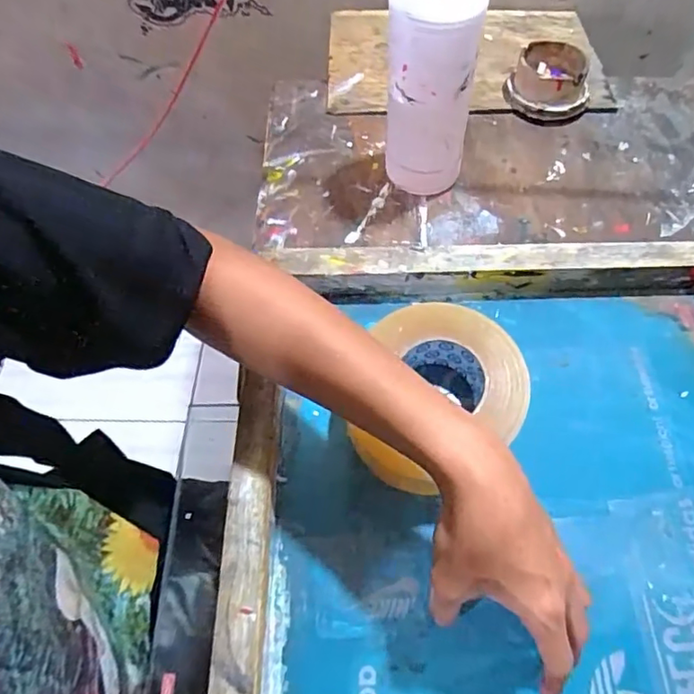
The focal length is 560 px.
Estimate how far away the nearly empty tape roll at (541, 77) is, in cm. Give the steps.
Endpoints: (503, 85), (588, 85)
Actual size: about 10.2 cm
Apparent size = 588 - 503 = 85 px
Depth = focal length * actual size / apparent size = 560 * 10.2 / 85 = 67.2 cm
